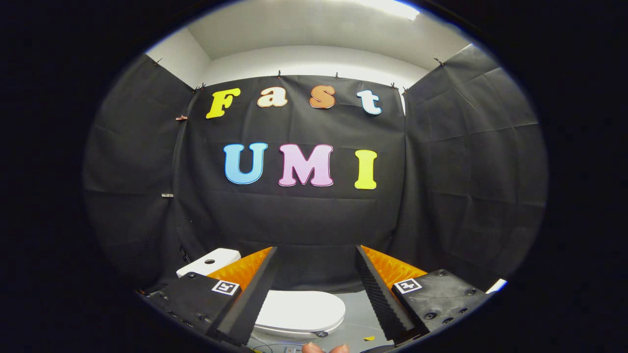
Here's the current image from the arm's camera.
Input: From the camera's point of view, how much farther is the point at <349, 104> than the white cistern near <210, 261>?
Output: 23.5 inches
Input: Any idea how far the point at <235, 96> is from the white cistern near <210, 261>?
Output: 53.8 inches
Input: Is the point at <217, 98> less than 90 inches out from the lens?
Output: yes
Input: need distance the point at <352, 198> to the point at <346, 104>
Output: 31.9 inches
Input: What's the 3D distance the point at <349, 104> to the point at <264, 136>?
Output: 27.2 inches
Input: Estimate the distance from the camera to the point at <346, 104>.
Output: 42.8 inches
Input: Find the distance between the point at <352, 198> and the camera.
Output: 40.7 inches
